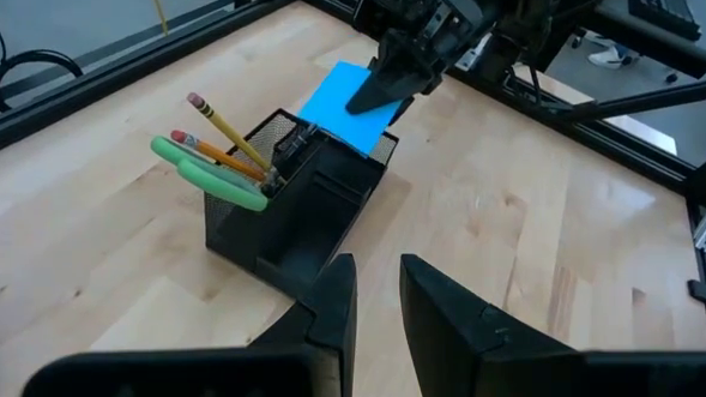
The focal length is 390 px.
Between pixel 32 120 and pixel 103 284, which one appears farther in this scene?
pixel 32 120

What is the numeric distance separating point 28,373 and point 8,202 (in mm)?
152

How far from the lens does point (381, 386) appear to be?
30.7 cm

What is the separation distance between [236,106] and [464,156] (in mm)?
302

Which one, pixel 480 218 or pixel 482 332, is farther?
pixel 480 218

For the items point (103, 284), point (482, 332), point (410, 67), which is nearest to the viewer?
point (482, 332)

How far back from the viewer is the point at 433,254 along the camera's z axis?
0.41 metres

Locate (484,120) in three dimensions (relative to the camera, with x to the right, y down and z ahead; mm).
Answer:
(200, -118, 595)

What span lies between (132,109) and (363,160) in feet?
0.86

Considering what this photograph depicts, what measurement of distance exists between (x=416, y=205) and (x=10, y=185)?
39.0 cm

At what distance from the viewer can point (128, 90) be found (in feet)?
1.44

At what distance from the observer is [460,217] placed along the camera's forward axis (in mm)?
453

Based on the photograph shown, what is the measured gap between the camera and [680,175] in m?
0.61

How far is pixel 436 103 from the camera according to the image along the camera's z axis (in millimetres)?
590

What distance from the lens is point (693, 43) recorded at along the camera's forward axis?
34.54 inches

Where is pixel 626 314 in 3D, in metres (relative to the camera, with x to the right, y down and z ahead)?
(0.297, 0.127, 0.426)

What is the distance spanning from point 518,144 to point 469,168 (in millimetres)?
119

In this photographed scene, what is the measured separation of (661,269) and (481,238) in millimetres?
248

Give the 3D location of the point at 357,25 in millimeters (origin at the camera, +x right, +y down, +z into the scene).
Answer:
(5, -174, 391)

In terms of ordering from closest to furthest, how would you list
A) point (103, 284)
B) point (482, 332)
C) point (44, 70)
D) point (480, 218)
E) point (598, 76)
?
1. point (482, 332)
2. point (103, 284)
3. point (480, 218)
4. point (44, 70)
5. point (598, 76)

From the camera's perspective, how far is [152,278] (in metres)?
0.31

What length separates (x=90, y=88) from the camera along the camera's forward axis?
406 millimetres

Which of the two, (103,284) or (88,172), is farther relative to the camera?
(88,172)
